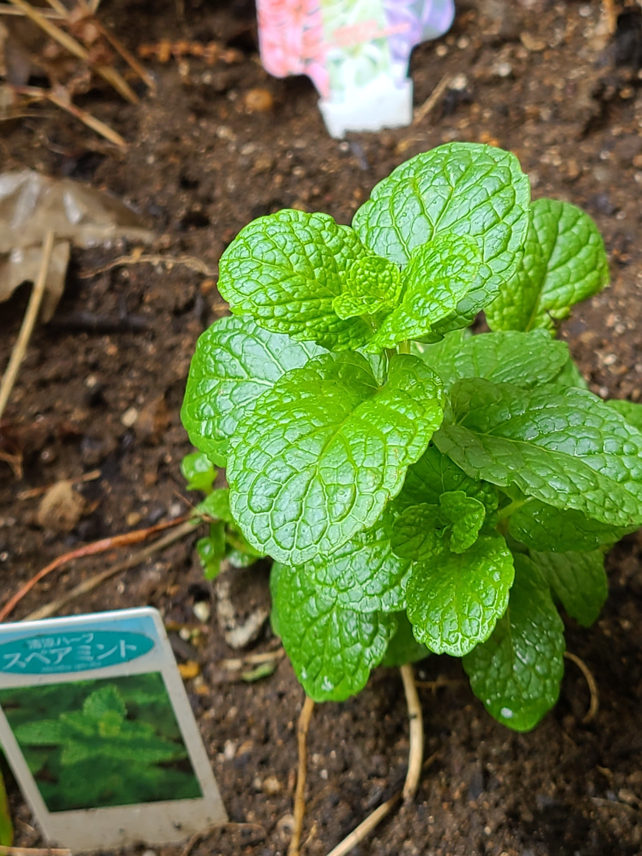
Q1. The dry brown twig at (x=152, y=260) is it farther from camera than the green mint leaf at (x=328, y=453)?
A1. Yep.

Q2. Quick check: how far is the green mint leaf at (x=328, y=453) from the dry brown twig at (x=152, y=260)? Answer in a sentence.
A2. The dry brown twig at (x=152, y=260) lies at a distance from the green mint leaf at (x=328, y=453) of about 198 millimeters.

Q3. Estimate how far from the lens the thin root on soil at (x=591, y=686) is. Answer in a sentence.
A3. The thin root on soil at (x=591, y=686) appears at a camera distance of 318 millimeters.

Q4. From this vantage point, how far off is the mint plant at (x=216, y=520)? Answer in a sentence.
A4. The distance from the camera to the mint plant at (x=216, y=520) comes out to 333 millimeters.

